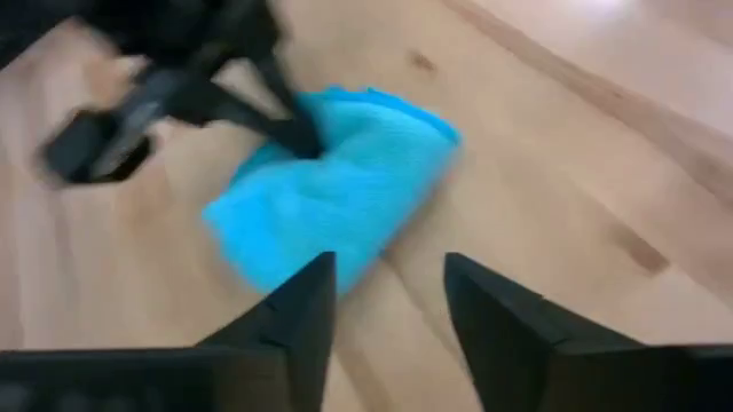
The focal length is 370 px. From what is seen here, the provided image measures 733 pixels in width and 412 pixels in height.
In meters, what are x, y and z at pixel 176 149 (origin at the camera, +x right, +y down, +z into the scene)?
(-0.132, -0.039, 0.260)

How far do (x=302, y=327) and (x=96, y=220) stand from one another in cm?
26.0

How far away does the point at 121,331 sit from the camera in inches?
8.43

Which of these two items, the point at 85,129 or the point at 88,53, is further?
the point at 88,53

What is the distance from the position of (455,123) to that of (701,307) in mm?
124

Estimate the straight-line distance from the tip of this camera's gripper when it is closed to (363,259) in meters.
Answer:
0.065

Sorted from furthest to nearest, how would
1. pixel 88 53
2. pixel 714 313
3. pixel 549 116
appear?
1. pixel 88 53
2. pixel 549 116
3. pixel 714 313

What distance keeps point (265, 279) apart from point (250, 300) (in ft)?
0.079

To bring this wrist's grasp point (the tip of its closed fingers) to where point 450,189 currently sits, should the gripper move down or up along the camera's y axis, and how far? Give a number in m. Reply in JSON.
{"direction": "up", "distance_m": 0.026}

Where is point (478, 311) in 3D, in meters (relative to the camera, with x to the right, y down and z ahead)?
(0.025, 0.024, 0.083)

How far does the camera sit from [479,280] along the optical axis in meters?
0.083

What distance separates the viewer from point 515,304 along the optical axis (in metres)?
0.071

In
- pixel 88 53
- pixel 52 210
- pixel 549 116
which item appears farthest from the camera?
pixel 88 53

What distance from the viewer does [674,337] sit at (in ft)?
0.428

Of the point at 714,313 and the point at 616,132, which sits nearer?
the point at 714,313

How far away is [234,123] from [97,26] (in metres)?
0.071

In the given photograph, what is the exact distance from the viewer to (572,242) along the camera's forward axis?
0.153m

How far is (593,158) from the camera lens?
0.533 feet

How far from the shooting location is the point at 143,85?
0.560 ft

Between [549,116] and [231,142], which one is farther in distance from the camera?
[231,142]

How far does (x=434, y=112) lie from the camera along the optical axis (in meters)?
0.200

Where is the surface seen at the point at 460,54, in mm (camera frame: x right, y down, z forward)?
(54, -85, 208)

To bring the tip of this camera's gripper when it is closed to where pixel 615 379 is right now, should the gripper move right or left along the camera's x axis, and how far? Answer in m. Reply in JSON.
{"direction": "right", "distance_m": 0.020}

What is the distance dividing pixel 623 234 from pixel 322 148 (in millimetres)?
145

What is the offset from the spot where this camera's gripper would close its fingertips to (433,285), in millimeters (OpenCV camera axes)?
(20, 17, 56)

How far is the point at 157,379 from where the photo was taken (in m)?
0.034

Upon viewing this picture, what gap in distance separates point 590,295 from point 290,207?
13.5cm
